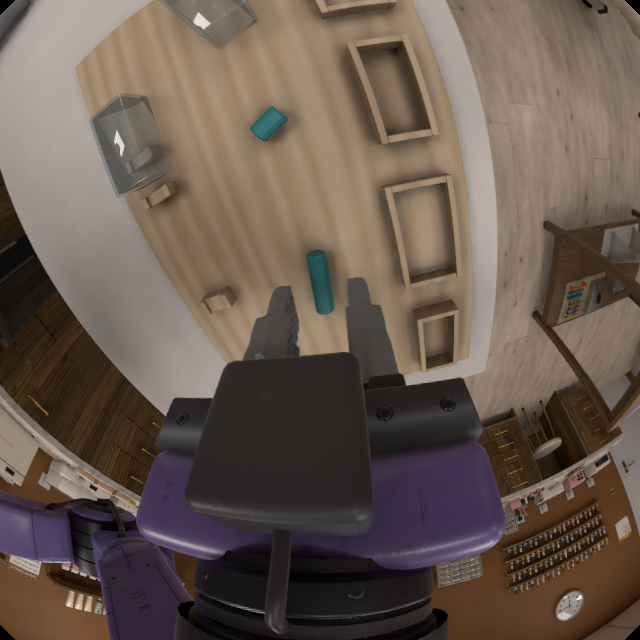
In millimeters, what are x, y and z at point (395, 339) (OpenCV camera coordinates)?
(62, 16, 212)

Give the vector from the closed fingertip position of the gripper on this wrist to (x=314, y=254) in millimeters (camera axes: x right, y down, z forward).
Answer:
(-5, -29, 2)

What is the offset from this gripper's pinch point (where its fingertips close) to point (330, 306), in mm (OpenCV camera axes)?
(6, 2, 22)

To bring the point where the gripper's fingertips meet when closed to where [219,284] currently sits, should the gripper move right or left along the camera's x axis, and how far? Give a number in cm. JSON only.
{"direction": "left", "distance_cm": 7.4}

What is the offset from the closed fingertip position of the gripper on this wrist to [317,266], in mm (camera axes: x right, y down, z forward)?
(-3, -22, 2)

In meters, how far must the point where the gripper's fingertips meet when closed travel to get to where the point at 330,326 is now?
0.05

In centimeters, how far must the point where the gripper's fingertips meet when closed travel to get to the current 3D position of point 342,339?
6.3

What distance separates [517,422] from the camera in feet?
5.48

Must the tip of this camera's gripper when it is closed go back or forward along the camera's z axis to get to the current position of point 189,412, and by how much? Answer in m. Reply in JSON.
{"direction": "back", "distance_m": 0.084}

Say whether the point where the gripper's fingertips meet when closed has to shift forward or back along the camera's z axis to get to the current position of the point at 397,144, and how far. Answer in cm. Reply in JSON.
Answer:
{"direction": "back", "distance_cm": 3.4}

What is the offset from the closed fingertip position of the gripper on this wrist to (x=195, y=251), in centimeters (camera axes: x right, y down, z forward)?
(-8.8, -3.7, 0.9)

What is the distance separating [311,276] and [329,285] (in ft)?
0.04

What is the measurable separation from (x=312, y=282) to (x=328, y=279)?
1.0 cm

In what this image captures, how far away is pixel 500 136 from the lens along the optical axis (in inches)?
27.57

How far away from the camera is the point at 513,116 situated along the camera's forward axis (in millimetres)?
634

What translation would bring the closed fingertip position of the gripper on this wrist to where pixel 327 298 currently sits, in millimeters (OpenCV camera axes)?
(4, -3, 17)

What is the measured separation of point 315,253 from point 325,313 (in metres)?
0.04

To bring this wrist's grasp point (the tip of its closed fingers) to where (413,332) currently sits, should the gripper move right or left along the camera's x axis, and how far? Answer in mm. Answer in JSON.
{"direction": "right", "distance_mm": 75}

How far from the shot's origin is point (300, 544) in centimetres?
4.1

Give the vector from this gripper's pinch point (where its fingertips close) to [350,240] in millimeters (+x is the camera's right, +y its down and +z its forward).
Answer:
(18, -39, 5)
